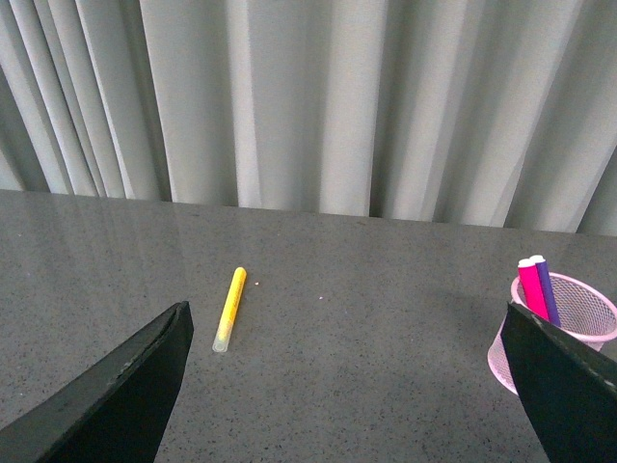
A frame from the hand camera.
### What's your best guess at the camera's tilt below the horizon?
30°

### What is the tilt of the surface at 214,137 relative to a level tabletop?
85°

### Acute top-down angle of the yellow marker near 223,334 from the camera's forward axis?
1°

